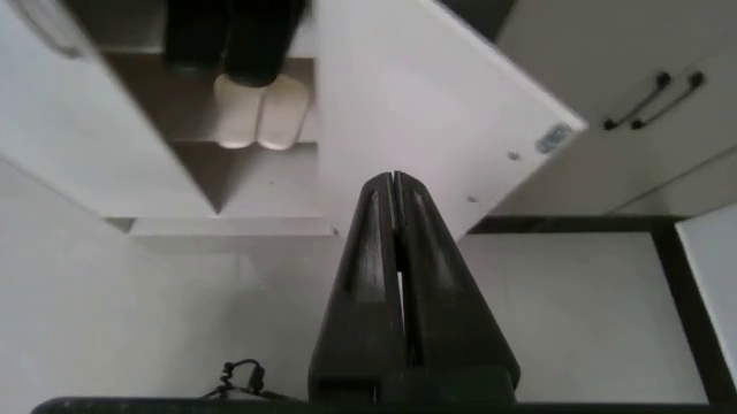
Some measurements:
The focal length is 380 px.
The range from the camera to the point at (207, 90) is 73 cm.
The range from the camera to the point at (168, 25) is 52 cm.
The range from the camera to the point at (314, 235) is 99 cm.
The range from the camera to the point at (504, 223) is 111 cm.
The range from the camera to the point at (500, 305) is 111 cm.
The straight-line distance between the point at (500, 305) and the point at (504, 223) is 24 cm.
